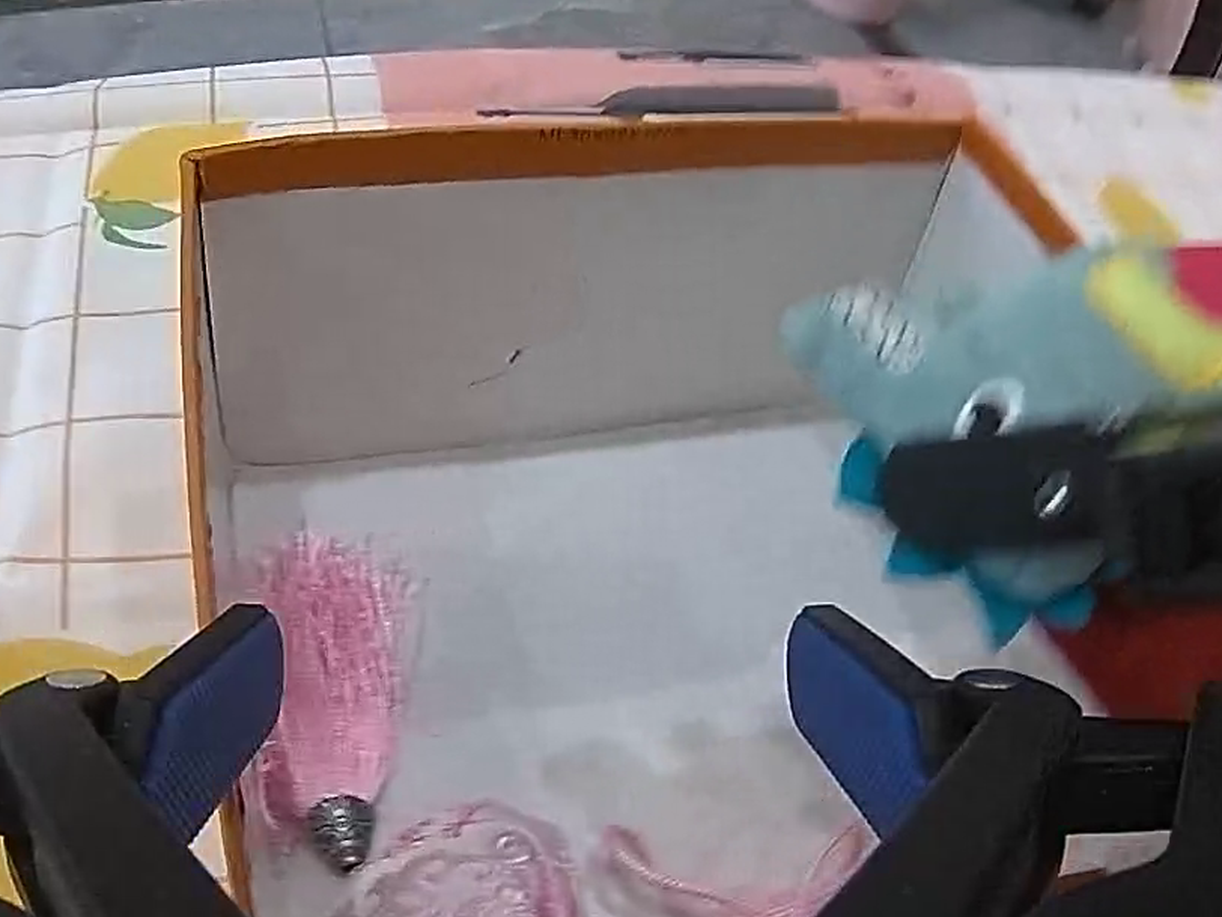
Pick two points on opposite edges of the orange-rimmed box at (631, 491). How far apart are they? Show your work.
Actual size ≈ 17.1 cm
Opposite edges: (624, 125), (639, 833)
Size in the image = √((639 − 624)² + (833 − 125)²) = 708 px
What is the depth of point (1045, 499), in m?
0.140
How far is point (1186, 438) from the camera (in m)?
0.105
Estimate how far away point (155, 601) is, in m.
0.281
